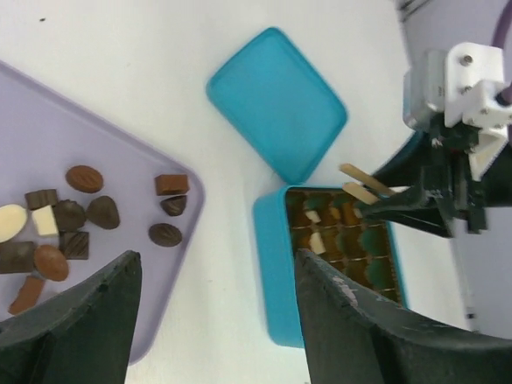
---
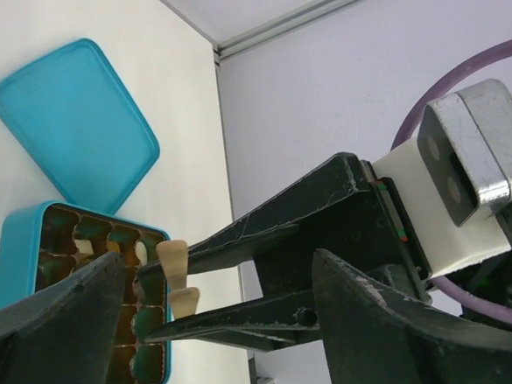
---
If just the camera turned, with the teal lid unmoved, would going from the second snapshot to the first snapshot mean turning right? No
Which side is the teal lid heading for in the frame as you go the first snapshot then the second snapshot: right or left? Left
